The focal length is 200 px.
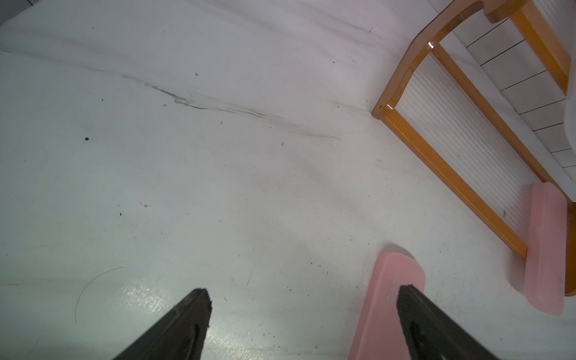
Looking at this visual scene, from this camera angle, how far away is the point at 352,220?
0.869ft

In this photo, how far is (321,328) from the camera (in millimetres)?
235

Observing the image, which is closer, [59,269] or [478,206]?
[59,269]

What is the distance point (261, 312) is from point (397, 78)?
33.7cm

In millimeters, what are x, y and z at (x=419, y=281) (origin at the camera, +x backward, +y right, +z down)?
(-290, 177, 135)

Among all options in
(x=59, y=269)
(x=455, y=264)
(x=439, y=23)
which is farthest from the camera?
(x=455, y=264)

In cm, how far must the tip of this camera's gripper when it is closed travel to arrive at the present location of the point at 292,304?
15.3

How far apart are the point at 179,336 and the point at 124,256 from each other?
0.531 feet

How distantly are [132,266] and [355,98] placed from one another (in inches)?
12.37

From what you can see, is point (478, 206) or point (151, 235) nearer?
point (151, 235)

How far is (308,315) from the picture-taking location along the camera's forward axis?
0.760 ft

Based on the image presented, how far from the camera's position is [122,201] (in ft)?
0.60

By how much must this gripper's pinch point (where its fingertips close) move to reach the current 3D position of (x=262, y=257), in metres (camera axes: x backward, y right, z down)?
(-0.125, -0.037, 0.029)

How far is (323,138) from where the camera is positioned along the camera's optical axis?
264 millimetres

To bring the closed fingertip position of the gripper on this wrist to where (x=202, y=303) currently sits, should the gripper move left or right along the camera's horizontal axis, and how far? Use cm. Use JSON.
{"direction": "left", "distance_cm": 3.9}

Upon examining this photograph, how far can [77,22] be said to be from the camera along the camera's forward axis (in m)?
0.19

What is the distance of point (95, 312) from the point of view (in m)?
0.17

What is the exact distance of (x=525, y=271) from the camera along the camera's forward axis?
0.37 meters

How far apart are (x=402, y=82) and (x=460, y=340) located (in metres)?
0.28

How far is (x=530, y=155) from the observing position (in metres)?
0.40

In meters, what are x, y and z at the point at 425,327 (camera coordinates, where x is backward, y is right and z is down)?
(-0.078, 0.050, 0.053)

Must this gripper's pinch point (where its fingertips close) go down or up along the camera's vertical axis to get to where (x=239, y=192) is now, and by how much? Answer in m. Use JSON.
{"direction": "up", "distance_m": 0.039}

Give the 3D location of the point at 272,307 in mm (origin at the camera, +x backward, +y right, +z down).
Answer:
(-219, -25, 129)

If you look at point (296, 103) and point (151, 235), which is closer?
point (151, 235)

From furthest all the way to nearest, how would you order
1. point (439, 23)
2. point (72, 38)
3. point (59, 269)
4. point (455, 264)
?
point (455, 264), point (439, 23), point (72, 38), point (59, 269)

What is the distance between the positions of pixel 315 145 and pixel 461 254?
0.30 metres

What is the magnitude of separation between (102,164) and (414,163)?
0.38m
